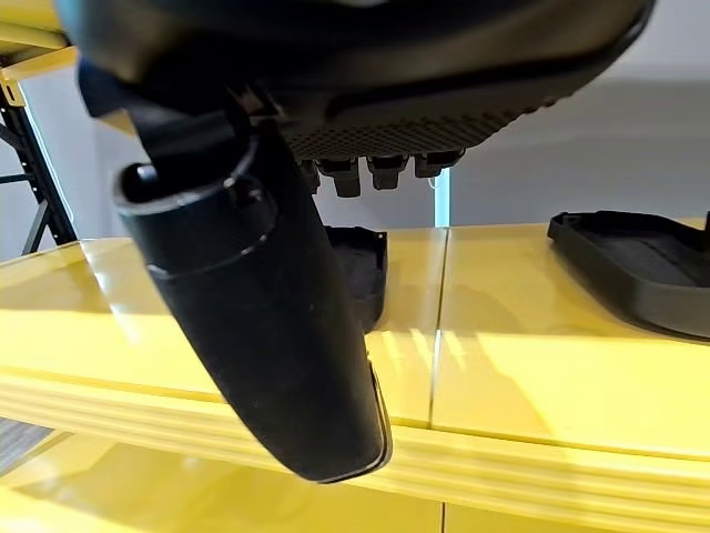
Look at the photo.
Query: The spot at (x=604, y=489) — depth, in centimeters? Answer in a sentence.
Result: The spot at (x=604, y=489) appears at a camera distance of 13.6 centimeters.
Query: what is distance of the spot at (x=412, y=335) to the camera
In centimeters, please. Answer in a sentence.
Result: From the lens, the spot at (x=412, y=335) is about 23.1 centimeters away.
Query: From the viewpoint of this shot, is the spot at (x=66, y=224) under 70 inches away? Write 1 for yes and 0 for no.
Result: 1
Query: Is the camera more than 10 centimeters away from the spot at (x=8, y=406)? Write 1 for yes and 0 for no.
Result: 1
